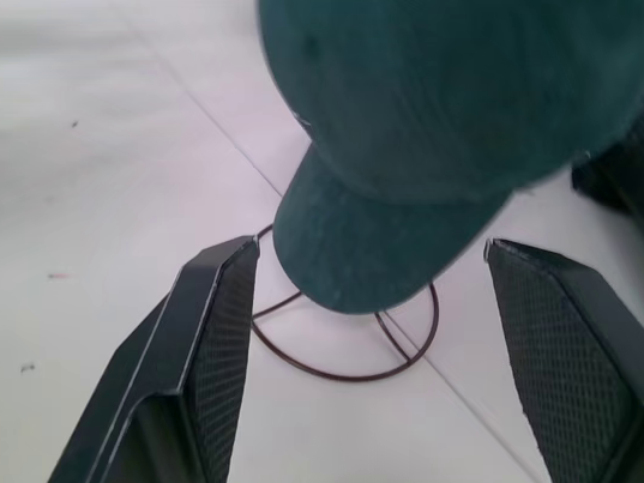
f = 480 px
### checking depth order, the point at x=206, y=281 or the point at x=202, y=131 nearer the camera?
The point at x=206, y=281

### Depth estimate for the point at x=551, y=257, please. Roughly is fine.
Approximately 85 mm

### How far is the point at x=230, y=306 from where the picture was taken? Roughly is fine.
Approximately 79 mm

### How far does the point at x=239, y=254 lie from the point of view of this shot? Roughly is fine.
Approximately 87 mm

